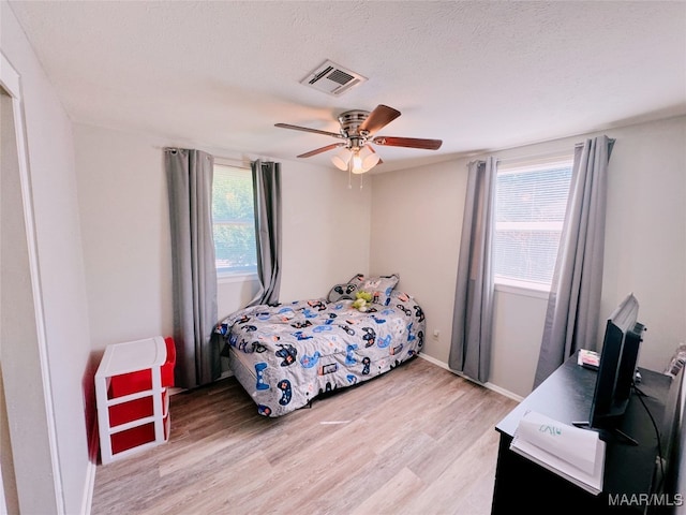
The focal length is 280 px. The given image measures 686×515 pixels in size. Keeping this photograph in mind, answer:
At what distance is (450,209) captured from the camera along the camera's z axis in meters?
3.11

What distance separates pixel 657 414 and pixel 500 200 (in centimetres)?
198

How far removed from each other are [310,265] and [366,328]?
117cm

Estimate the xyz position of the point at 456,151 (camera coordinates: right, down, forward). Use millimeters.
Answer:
(1119, -1045, 2795)

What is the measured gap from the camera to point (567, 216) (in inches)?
89.3

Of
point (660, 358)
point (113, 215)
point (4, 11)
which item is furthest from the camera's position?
point (113, 215)

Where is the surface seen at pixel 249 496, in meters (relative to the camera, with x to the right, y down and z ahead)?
(-0.55, 1.40, 1.66)

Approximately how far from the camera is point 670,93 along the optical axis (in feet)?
5.09

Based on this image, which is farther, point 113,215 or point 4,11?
point 113,215

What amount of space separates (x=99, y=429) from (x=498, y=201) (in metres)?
3.69

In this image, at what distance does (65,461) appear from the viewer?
4.12ft

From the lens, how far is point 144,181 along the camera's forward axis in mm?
2438

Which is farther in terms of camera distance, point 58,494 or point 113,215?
point 113,215

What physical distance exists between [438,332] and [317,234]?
1.87 metres

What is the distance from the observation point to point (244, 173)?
3.01 metres

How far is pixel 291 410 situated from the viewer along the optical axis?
221cm

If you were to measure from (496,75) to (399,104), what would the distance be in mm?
537

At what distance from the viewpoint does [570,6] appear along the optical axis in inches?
37.9

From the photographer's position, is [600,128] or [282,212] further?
[282,212]

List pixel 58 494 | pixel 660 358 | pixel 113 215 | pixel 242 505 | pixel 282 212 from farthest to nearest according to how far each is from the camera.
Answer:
pixel 282 212 > pixel 113 215 > pixel 660 358 > pixel 242 505 > pixel 58 494

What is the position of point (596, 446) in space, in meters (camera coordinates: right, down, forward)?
(0.88, 0.65, 0.98)

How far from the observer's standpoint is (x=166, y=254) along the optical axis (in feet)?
8.43

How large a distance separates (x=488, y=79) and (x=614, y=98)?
0.82 meters
